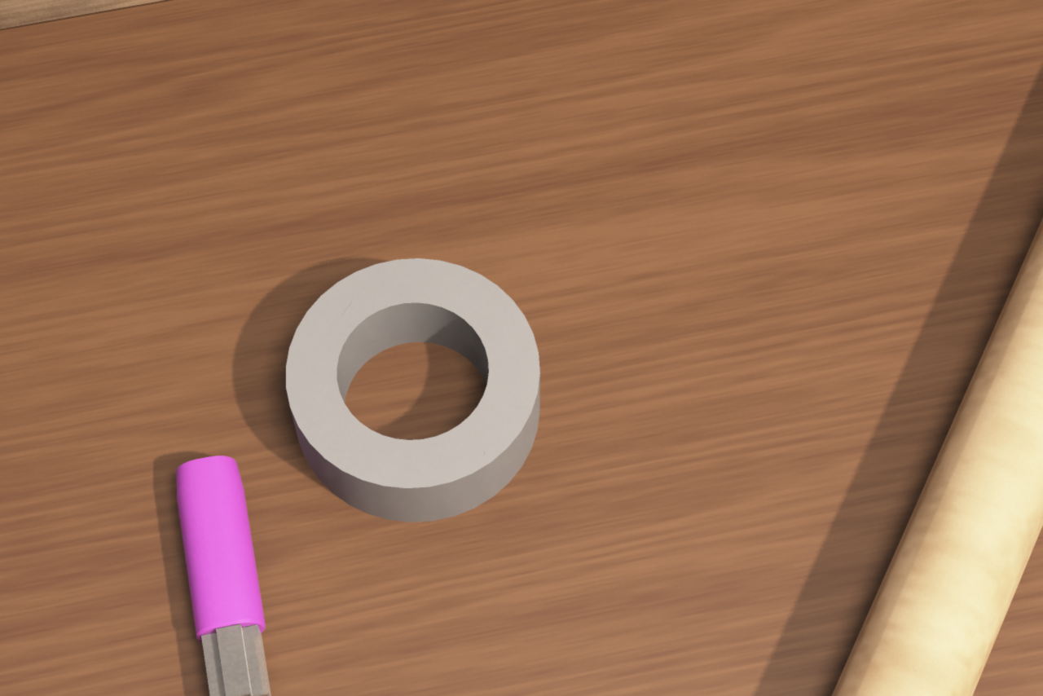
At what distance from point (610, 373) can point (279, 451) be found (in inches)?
2.93

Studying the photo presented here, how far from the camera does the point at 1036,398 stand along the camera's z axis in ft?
1.433

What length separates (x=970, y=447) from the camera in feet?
1.425

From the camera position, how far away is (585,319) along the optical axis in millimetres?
474

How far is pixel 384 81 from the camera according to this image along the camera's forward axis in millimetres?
502

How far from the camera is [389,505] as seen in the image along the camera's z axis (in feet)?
1.462

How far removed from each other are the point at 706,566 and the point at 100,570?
0.418 ft

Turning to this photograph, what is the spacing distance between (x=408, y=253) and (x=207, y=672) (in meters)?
0.108

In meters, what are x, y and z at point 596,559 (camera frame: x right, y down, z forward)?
(0.016, 0.045, 0.449)

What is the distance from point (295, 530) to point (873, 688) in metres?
0.126

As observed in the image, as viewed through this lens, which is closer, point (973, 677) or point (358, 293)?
point (973, 677)

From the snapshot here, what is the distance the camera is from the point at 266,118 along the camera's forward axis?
0.498m

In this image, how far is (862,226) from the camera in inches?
19.05

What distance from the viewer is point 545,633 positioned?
0.442 m

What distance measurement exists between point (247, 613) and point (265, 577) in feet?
0.054

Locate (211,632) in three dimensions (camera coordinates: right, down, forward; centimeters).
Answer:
(-6.3, 5.8, 43.3)

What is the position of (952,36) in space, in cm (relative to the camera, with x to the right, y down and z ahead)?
(10.3, -7.4, 50.6)

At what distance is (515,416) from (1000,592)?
0.104m

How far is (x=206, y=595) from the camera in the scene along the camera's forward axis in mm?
434
